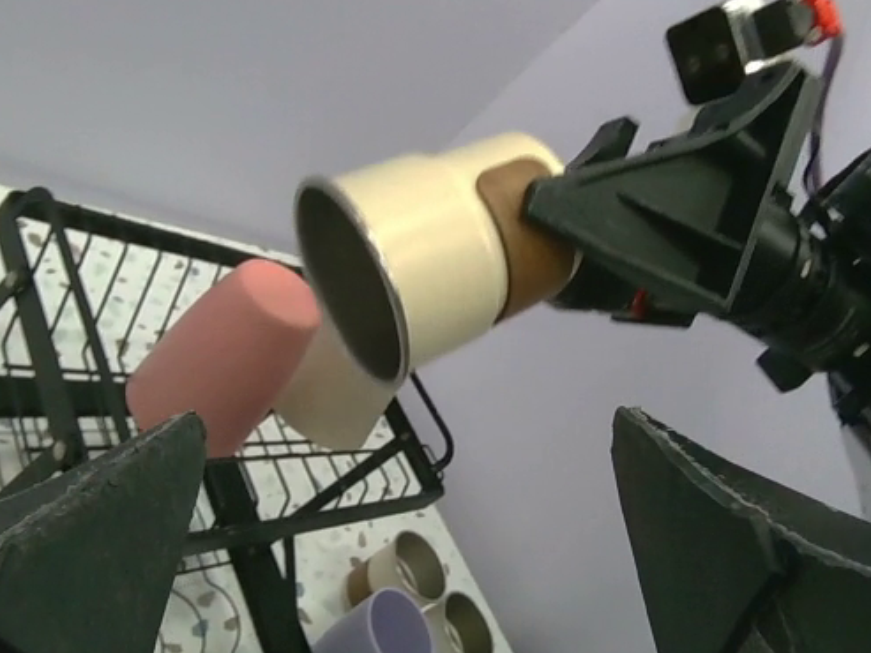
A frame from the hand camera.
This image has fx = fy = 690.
The arm sets a ruler down so it separates the beige cup at (419, 247) from the pink cup at (234, 350). Which side of the ruler is the pink cup at (234, 350) on in the image, left or right?
Answer: left
If a lamp at the camera lit two equally pale objects, which would get less light, the pink cup at (234, 350) or the beige cup at (419, 247)?
Answer: the pink cup
If a tape measure were stretched from the beige cup at (419, 247) to the pink cup at (234, 350), which way would it unroll in the image, left or right?
Answer: left
